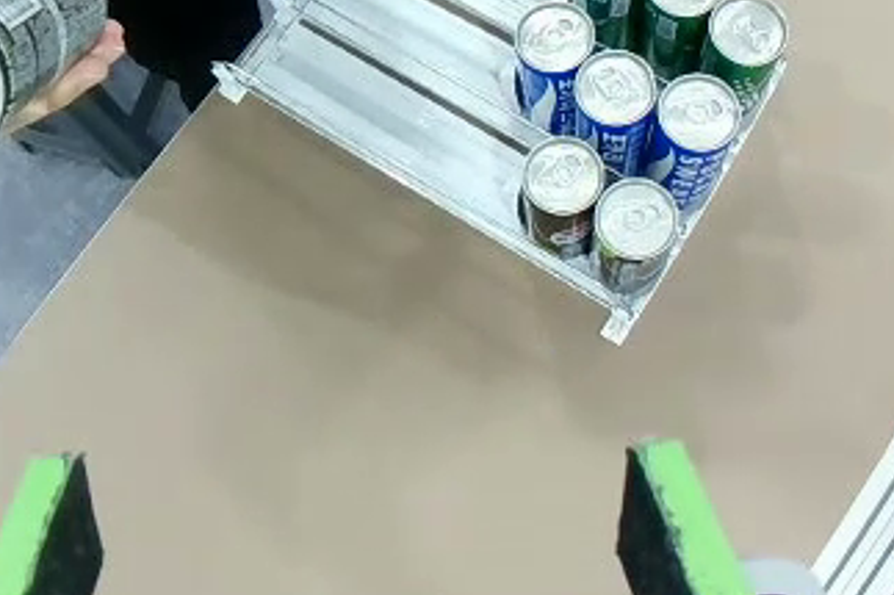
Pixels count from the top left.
> On a centred gripper, which side is a bumper pad against the green can at (x=748, y=26) least needed, right or left?
Left.
> To tow the green can at (x=748, y=26) closer to the centre of the photo, which side of it should the rope be tied to, left or right?
Left.
> If this photo were turned upside down, which would then appear higher in it: the green can at (x=748, y=26) or the dark can at (x=563, y=170)?
The dark can.
